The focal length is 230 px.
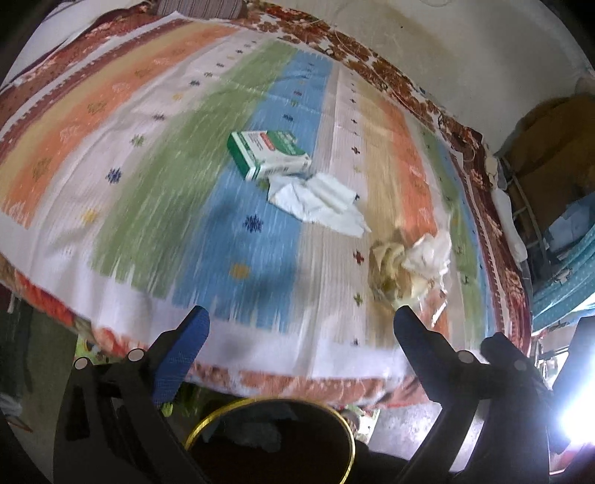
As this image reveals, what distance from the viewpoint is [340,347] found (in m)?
0.229

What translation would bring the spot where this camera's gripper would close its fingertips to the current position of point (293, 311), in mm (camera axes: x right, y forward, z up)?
(-7, 94, -31)

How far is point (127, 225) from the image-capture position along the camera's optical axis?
180mm

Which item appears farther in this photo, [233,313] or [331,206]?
[331,206]

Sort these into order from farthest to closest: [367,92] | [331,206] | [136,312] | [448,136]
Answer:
[448,136], [367,92], [331,206], [136,312]

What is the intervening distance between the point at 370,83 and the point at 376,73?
125 mm

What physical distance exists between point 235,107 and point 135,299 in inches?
12.28

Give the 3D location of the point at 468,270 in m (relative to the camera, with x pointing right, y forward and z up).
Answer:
(0.399, 0.436, -0.057)

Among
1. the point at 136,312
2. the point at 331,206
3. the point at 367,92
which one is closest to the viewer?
the point at 136,312

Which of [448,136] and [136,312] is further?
[448,136]

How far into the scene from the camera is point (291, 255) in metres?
0.250

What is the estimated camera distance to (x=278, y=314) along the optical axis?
217 mm

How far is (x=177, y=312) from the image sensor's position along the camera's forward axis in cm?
17.7

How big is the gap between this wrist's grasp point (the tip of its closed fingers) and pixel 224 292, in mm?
103

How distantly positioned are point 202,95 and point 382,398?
0.544 metres

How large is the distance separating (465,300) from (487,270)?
0.227 metres

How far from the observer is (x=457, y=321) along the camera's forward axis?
34.9cm

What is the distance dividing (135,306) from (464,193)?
0.896 m

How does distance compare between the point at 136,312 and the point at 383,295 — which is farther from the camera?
the point at 383,295

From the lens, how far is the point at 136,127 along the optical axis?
0.713ft

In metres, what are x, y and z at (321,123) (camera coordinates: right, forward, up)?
(0.039, 0.385, 0.230)

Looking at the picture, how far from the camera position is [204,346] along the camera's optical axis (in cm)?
17.8

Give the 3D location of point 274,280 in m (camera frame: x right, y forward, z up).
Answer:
(-0.027, 0.230, -0.034)

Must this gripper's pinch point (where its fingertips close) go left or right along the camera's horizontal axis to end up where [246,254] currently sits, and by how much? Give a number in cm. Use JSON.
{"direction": "left", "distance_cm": 5.5}

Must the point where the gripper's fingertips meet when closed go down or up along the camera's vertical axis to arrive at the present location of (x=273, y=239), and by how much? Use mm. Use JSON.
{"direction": "up", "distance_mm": 42}

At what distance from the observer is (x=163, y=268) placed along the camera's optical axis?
0.184 m

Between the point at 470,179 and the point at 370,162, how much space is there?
71.3cm
